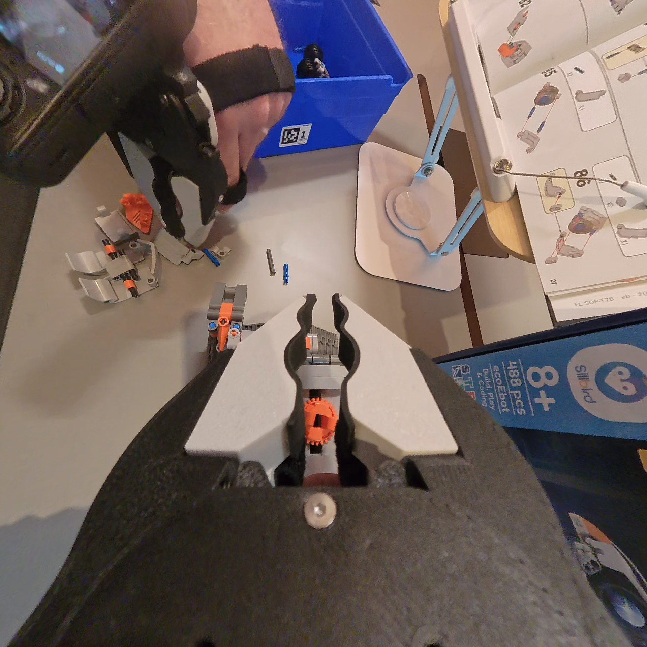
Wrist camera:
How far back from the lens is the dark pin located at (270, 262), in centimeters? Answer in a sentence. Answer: The range from the camera to the dark pin located at (270, 262) is 31.5 cm.
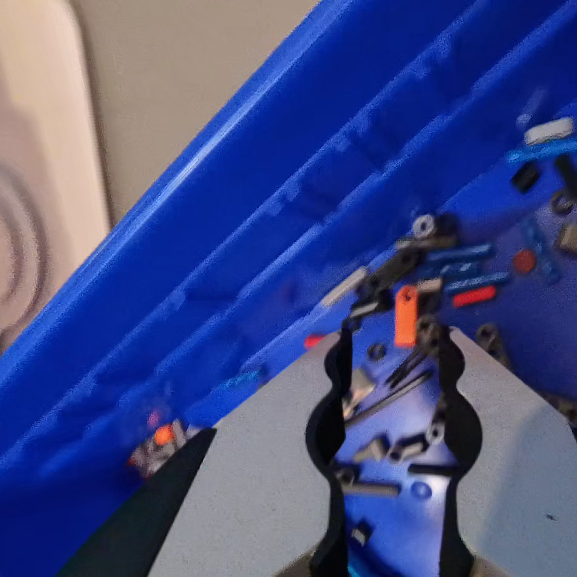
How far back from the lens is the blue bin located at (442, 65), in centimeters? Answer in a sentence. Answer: The range from the camera to the blue bin located at (442, 65) is 11.5 cm.
